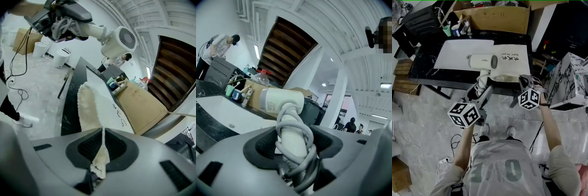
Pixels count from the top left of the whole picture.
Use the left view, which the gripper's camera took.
range delta the spot at pixel (94, 53) minus the spot at pixel (81, 127) = 171.4 cm
nearer to lens (the spot at pixel (97, 61) / the spot at pixel (81, 126)) = the spot at pixel (81, 126)
shallower of the spot at pixel (154, 98) and the spot at pixel (98, 73) = the spot at pixel (154, 98)
range to the spot at pixel (154, 103) = 29.3 cm
